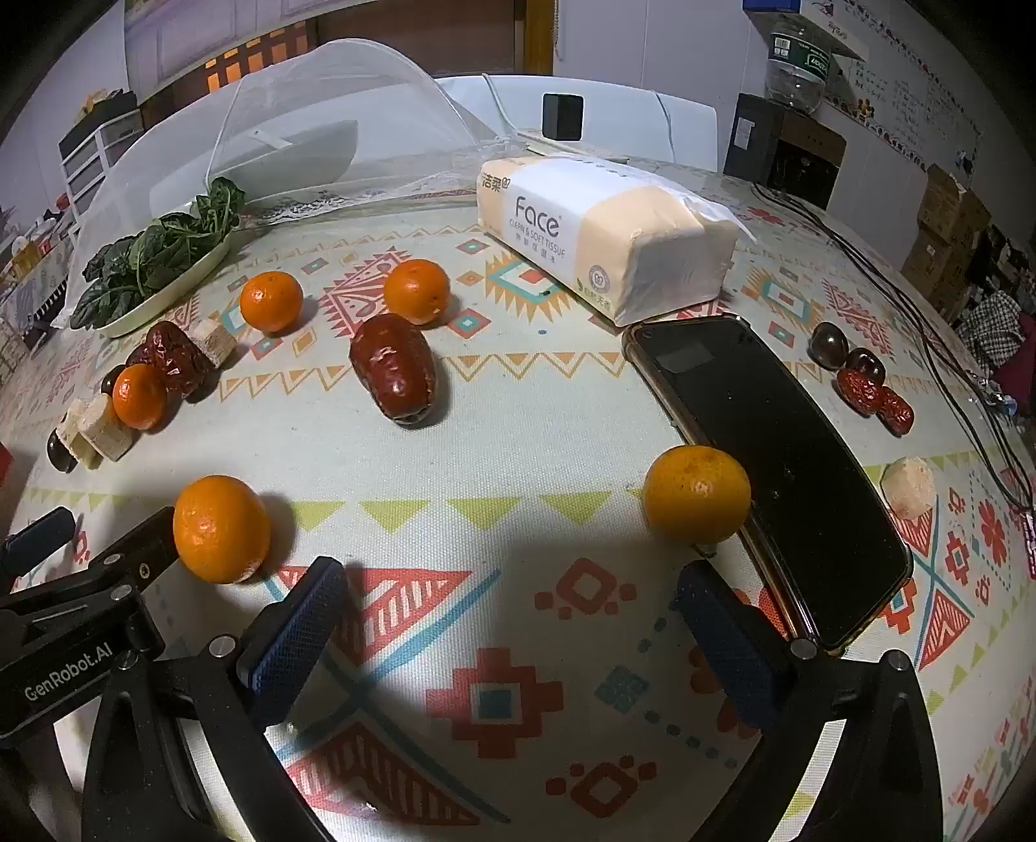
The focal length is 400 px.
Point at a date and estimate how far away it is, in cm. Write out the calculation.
Position in the image: (390, 355)
Edges: (367, 389), (428, 346)
Size in the image = √((428 − 367)² + (389 − 346)²) = 75 px
Actual size ≈ 2.8 cm
Depth = focal length × actual size / size in the image = 400 × 2.8 / 75 = 14.9 cm
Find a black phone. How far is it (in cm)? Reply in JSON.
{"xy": [818, 533], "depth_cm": 10.8}
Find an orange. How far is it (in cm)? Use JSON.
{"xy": [221, 524], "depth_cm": 9.3}
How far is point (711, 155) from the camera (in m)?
0.608
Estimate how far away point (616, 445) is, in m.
0.144
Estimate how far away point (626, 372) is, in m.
0.168
